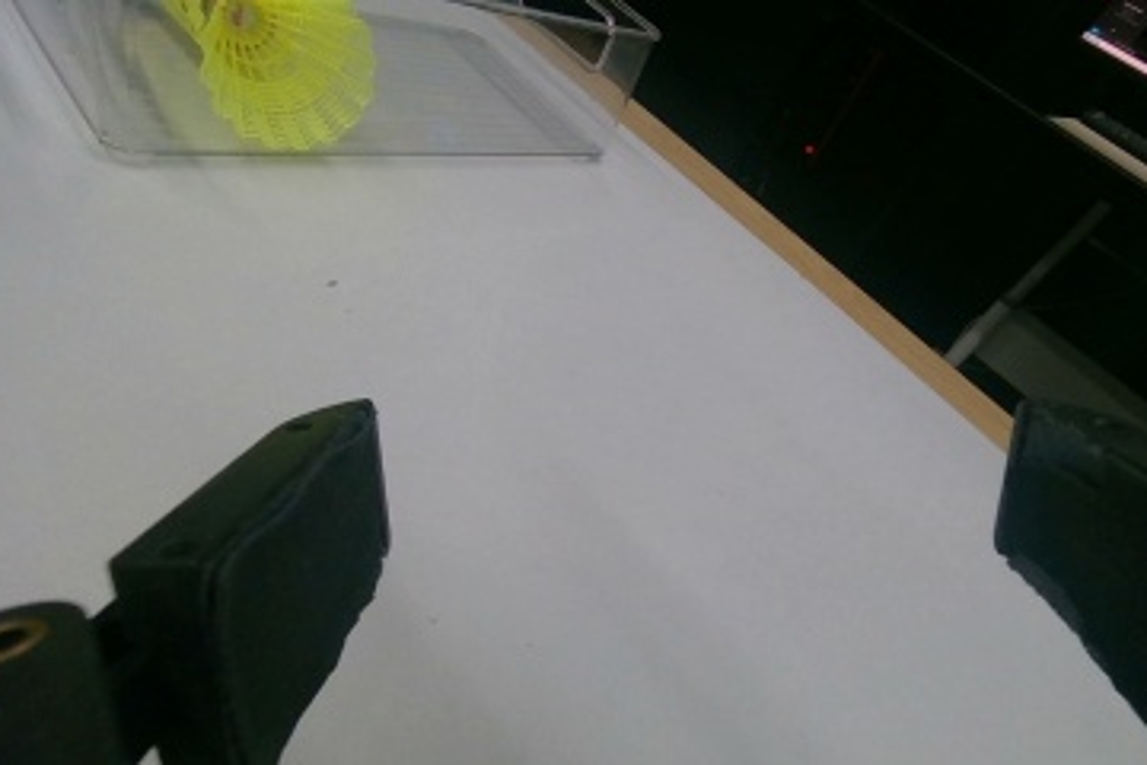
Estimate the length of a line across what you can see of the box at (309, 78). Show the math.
True size ≈ 25.1 cm
Endpoints: (62, 78), (635, 78)
Apparent size = 635 − 62 = 573 px
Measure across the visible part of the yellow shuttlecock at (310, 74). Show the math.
True size ≈ 6.0 cm
Endpoints: (202, 74), (371, 74)
Apparent size = 371 − 202 = 169 px
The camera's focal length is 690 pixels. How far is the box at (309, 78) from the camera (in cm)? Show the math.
Depth = focal length × true size ÷ apparent size = 690 × 25.1 ÷ 573 = 30.2 cm
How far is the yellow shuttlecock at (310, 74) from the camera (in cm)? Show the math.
Depth = focal length × true size ÷ apparent size = 690 × 6.0 ÷ 169 = 24.5 cm
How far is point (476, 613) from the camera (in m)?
0.180
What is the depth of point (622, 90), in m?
0.380
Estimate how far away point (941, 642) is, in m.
0.246
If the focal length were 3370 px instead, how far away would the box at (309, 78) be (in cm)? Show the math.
Depth = focal length × true size ÷ apparent size = 3370 × 25.1 ÷ 573 = 147.6 cm
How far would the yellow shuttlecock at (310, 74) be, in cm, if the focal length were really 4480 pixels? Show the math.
Depth = focal length × true size ÷ apparent size = 4480 × 6.0 ÷ 169 = 159.1 cm
